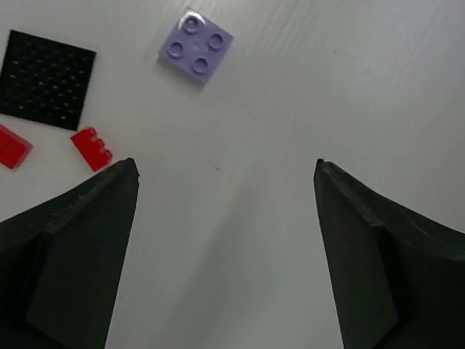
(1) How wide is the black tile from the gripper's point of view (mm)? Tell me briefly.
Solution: Probably around 47 mm.
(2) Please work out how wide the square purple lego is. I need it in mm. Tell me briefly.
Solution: About 31 mm.
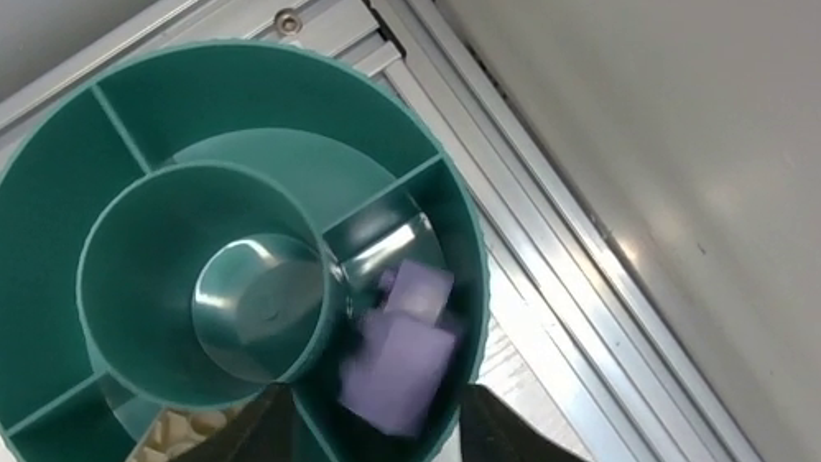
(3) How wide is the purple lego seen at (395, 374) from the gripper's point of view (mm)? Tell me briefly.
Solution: Probably around 28 mm.
